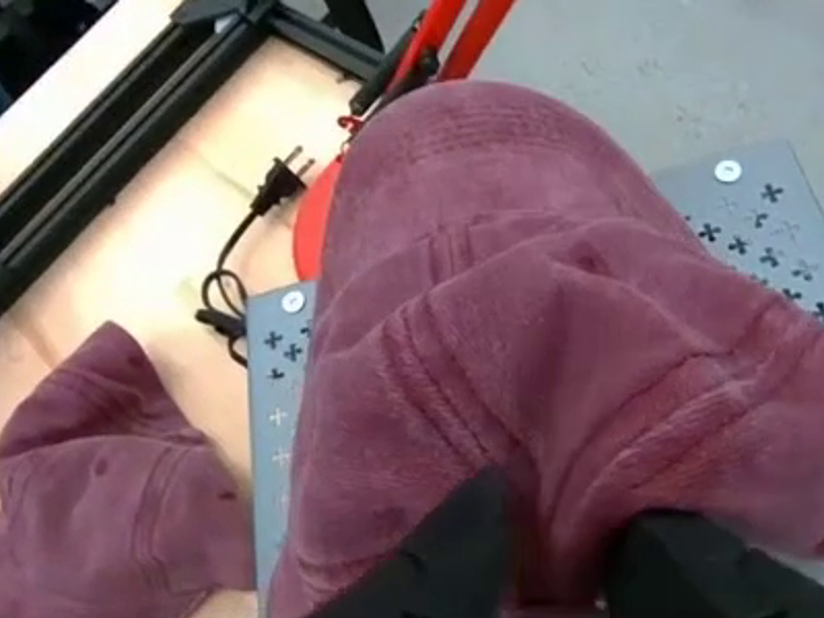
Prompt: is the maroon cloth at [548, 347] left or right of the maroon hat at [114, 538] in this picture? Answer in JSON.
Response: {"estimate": "right"}

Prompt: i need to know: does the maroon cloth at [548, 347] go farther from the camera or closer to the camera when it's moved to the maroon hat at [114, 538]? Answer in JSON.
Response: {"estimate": "farther"}

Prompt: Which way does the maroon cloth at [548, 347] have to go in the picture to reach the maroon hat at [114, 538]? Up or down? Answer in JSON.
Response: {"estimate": "down"}

